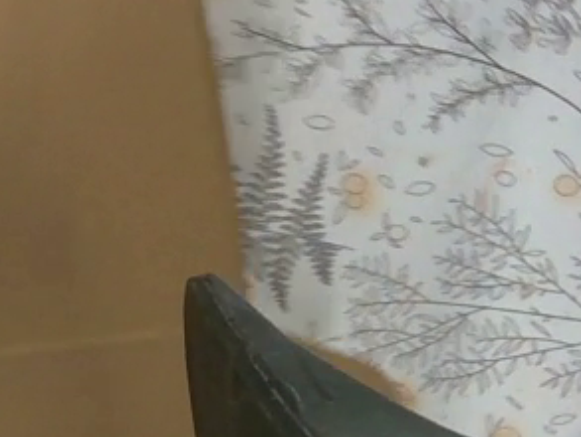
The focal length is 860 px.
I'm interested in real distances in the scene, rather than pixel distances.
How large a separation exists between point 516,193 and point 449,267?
38 mm

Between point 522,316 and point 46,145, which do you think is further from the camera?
point 522,316

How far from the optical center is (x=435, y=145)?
347mm

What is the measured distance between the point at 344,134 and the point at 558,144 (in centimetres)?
8.0

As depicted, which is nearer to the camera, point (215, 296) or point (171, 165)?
point (215, 296)

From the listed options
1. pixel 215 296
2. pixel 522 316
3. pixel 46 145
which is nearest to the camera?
pixel 215 296

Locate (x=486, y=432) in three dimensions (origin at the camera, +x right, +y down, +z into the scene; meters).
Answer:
(0.070, 0.079, 0.347)

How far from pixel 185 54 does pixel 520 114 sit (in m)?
0.165

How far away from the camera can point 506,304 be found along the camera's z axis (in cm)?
34.9

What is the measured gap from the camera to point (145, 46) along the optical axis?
0.231 metres

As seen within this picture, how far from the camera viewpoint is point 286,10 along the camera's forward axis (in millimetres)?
339

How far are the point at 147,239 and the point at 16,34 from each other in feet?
0.231

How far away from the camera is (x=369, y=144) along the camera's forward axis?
0.343m

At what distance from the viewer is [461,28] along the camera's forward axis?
0.349m

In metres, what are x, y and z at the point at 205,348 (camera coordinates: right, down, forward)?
(-0.013, 0.019, 0.124)

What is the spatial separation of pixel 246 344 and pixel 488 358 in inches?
10.00

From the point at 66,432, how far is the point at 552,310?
0.214m

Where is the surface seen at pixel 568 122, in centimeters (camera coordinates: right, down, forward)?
(10.1, -3.7, 35.5)

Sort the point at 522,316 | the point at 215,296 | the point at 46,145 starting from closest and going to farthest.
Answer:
the point at 215,296 → the point at 46,145 → the point at 522,316

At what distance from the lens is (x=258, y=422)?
0.290 ft

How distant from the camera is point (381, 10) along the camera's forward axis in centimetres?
34.5

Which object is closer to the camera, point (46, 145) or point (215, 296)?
point (215, 296)

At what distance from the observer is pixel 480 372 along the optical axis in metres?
0.347
